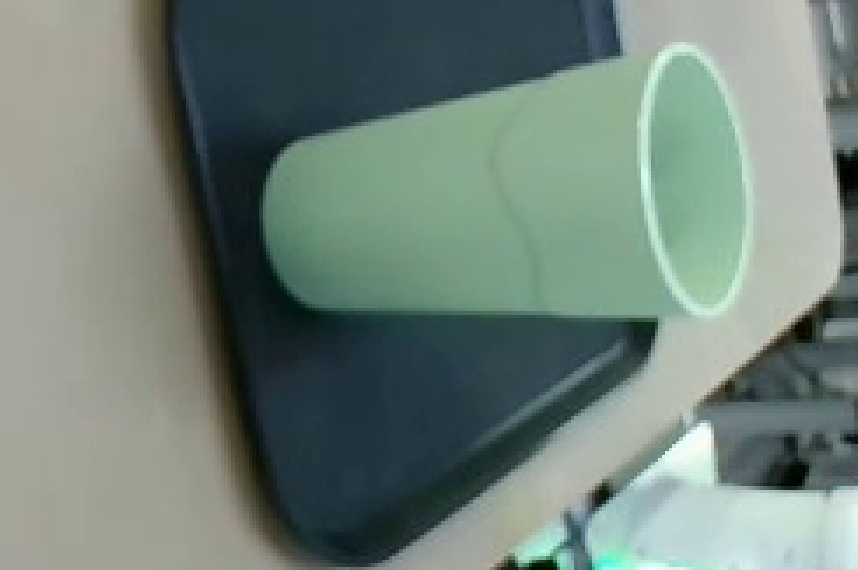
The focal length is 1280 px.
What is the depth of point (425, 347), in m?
0.537
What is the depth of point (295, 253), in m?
0.456
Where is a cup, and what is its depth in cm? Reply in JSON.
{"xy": [583, 194], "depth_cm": 36.8}
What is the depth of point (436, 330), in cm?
54.3
